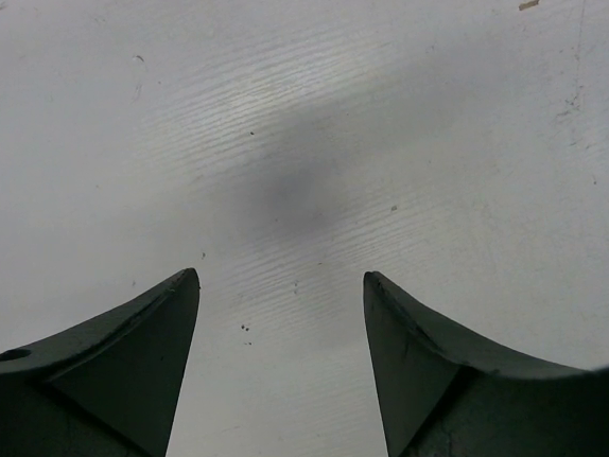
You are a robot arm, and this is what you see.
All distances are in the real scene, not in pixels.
### How far off is the point at <102, 0> from the point at <48, 380>?
approx. 8.3 inches

### In this photo, does the point at <268, 214> lie less than 5.2 inches from the point the shot was taken from?
no

### Does the point at <48, 380> fall at a range of less than 5.5 inches from the camera?
yes

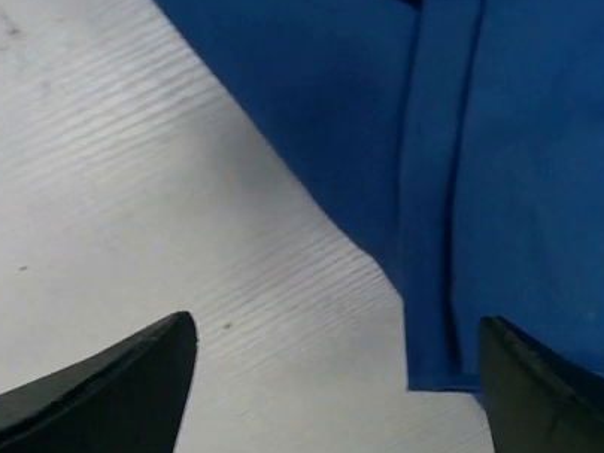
### How far off is the point at <491, 219> from the point at <216, 198>?
approx. 4.5 inches

### In this photo, does the point at <346, 340> lie less than 20 inches from the point the shot was taken from?
yes

### Does the point at <285, 207> fall at a range of less than 20 inches from the camera?
yes

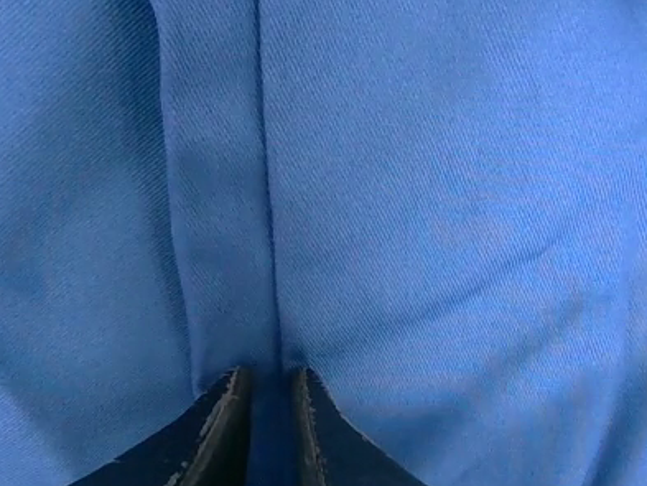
### How far off is the point at <55, 35> from the point at <481, 363>?
approx. 4.7 inches

### In this photo, does the point at <127, 312> lie less than 3.6 inches from the point the shot was taken from?
no

### Does the point at <305, 371> fall at a range of less than 10 inches from the camera?
yes

